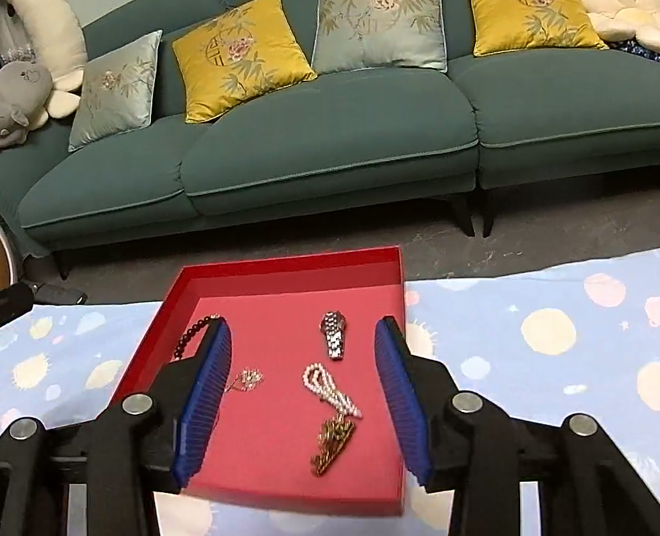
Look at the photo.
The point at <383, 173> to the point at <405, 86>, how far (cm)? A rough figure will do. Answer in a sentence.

That's roughly 26 cm.

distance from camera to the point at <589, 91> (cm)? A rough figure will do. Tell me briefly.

72 cm.

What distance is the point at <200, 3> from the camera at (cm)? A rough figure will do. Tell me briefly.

Maybe 122 cm.

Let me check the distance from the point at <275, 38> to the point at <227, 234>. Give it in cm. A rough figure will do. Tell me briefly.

~66 cm

